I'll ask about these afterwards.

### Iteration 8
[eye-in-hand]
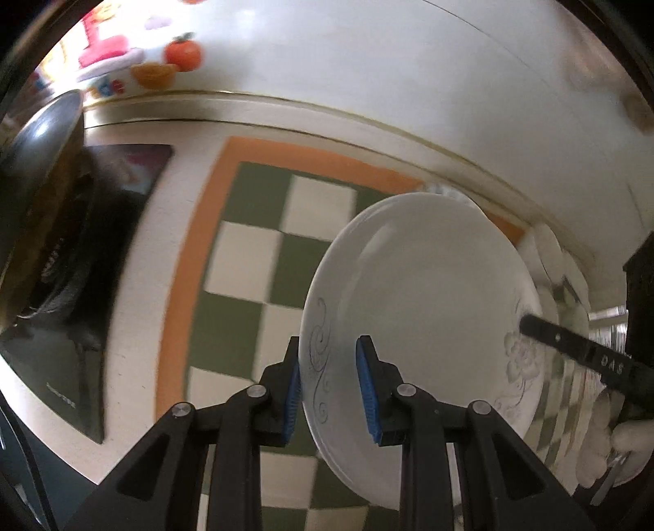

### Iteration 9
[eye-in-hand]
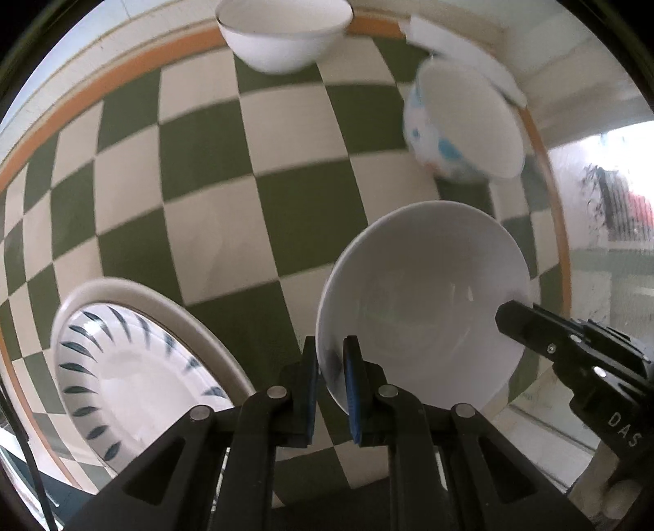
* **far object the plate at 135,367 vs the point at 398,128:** the point at 398,128
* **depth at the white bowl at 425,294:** 0.14 m
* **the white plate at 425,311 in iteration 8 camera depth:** 0.15 m
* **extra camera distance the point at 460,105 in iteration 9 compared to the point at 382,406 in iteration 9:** 0.07 m
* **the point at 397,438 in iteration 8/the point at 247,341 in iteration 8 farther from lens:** the point at 247,341 in iteration 8
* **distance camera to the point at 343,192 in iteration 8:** 0.30 m
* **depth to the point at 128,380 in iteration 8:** 0.19 m
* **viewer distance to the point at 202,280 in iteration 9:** 0.16 m
